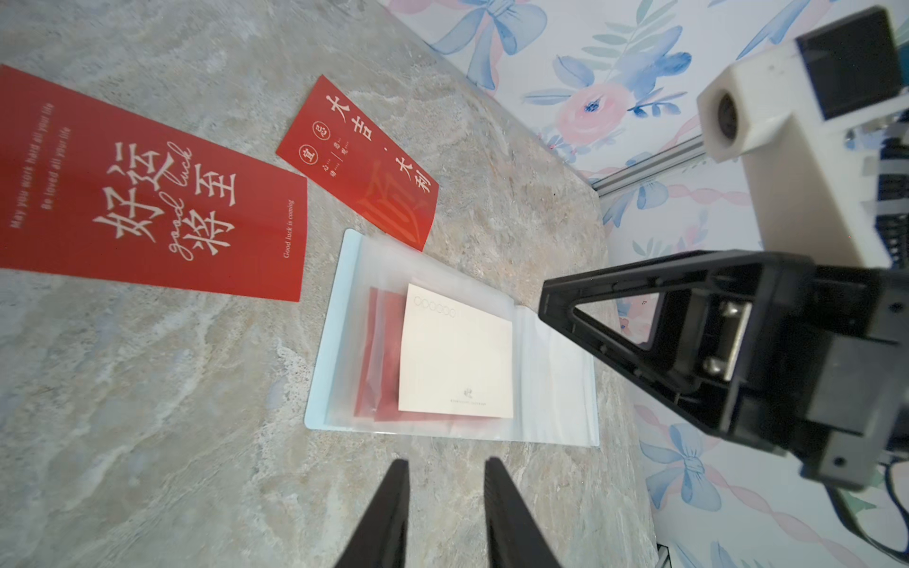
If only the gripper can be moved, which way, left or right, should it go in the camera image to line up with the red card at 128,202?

left

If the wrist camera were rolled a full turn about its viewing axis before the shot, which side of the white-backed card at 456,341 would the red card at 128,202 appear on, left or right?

left

